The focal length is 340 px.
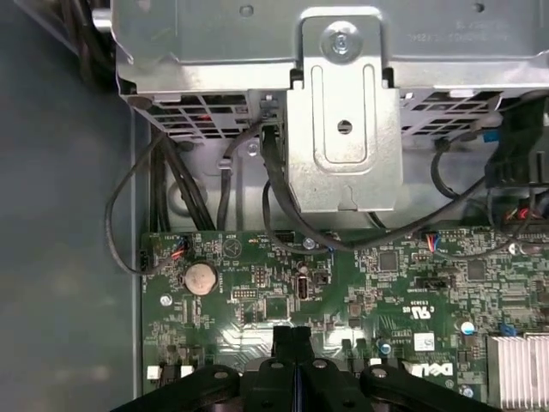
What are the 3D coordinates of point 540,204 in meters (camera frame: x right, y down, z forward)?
(0.170, -0.003, 0.213)

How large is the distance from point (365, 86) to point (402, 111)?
4.5 centimetres

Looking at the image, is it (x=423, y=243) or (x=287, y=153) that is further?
(x=423, y=243)

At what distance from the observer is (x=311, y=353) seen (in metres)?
0.122

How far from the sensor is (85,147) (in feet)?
0.535

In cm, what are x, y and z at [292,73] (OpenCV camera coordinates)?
(0.9, -5.9, 14.7)

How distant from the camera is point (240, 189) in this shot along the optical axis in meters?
0.239

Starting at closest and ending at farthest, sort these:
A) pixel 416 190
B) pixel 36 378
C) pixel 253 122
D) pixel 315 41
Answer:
pixel 36 378 < pixel 315 41 < pixel 253 122 < pixel 416 190

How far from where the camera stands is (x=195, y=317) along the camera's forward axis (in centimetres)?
22.2

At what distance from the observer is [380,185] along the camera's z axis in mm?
143

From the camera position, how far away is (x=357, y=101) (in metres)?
0.144

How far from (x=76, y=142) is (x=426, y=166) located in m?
0.216

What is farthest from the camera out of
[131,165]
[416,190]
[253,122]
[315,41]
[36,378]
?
[416,190]

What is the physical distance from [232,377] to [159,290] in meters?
0.134

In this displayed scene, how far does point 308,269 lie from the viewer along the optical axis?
0.222m

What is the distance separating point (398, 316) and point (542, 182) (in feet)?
0.379

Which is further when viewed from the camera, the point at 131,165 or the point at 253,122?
the point at 131,165

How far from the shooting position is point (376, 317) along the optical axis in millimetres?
222

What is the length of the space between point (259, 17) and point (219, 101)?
4.0cm

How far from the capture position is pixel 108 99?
0.186 m

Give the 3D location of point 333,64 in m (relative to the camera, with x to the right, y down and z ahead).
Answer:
(0.026, -0.062, 0.144)

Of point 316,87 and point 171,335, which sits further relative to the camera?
point 171,335

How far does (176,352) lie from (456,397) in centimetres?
17.7
